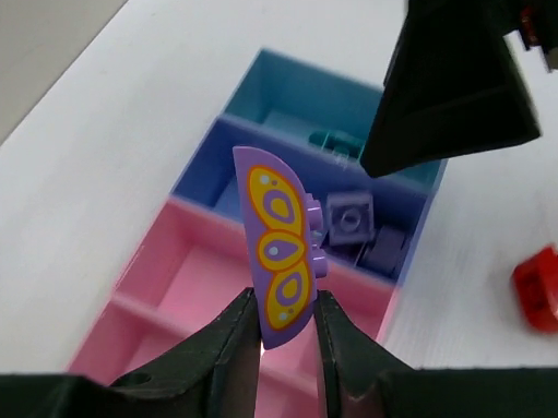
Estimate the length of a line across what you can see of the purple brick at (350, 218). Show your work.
Physical size ≈ 3.7 cm
Endpoints: (349, 193), (352, 243)
Size in the image = √((352 − 349)² + (243 − 193)²) = 50 px
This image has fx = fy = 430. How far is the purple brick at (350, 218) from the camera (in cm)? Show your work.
Depth = focal length × physical size ÷ size in the image = 430 × 3.7 ÷ 50 = 31.8 cm
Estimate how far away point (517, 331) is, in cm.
33.2
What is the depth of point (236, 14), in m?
0.45
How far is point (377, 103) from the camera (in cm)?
33.8
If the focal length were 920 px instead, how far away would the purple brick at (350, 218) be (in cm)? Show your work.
Depth = focal length × physical size ÷ size in the image = 920 × 3.7 ÷ 50 = 68.1 cm
